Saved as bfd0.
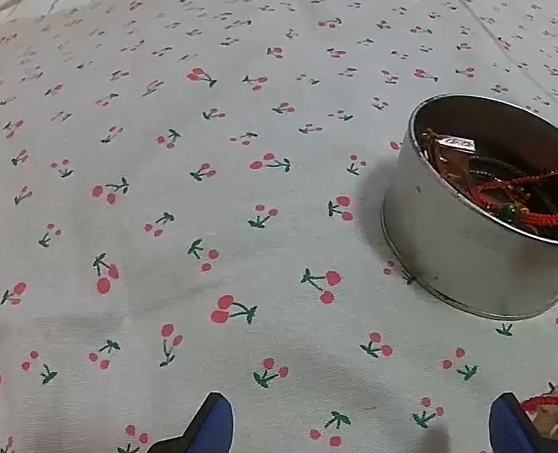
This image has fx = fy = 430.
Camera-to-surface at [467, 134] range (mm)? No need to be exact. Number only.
193
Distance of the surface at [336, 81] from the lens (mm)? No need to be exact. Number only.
263
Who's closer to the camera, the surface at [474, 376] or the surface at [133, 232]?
surface at [474, 376]
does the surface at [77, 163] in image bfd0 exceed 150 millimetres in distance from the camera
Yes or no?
yes
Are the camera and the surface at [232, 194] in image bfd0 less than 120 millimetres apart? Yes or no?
no
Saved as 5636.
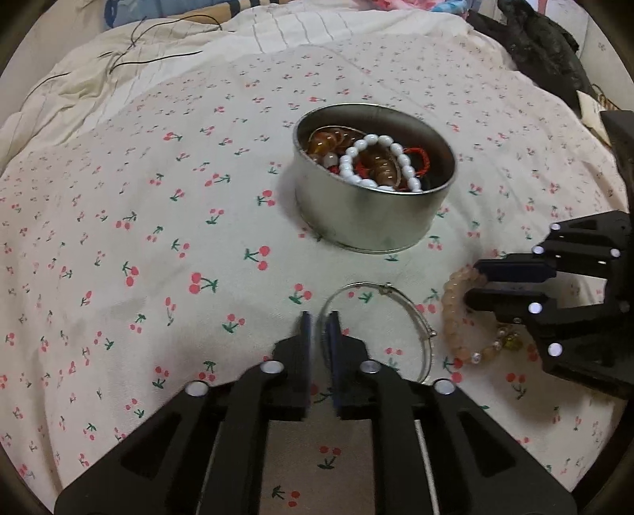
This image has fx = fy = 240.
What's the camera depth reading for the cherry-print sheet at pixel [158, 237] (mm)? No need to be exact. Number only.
140
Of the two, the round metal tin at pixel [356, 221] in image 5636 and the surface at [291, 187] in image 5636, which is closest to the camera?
round metal tin at pixel [356, 221] in image 5636
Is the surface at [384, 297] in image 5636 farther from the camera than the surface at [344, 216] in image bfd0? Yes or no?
no
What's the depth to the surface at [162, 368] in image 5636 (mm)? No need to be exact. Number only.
107
